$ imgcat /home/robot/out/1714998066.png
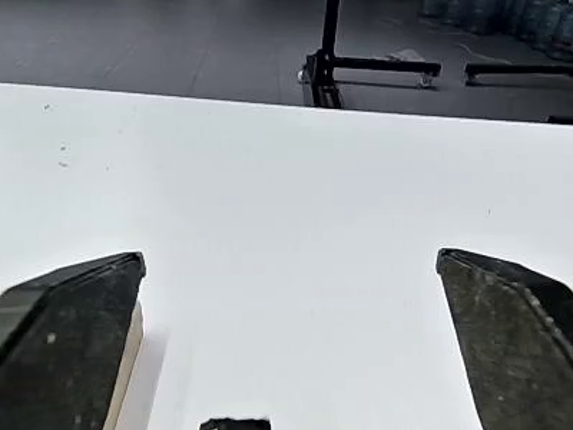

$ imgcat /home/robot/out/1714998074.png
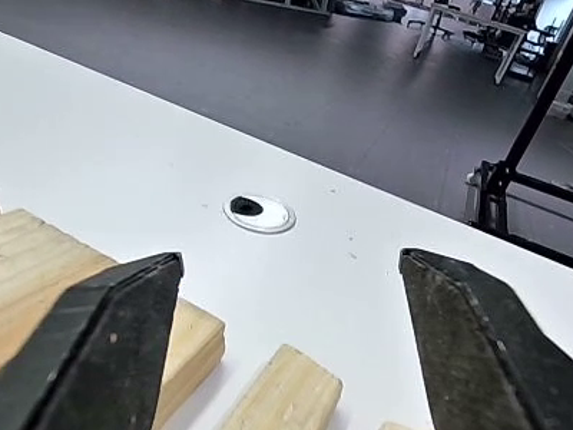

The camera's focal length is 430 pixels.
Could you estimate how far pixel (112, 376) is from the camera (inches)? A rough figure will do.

Approx. 3 in

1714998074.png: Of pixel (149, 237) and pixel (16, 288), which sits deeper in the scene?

Pixel (149, 237)

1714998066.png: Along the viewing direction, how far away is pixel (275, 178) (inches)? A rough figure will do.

Approx. 11 in

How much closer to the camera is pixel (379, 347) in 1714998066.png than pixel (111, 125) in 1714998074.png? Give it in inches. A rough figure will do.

9 in

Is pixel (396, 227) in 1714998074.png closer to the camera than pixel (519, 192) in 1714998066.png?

Nope

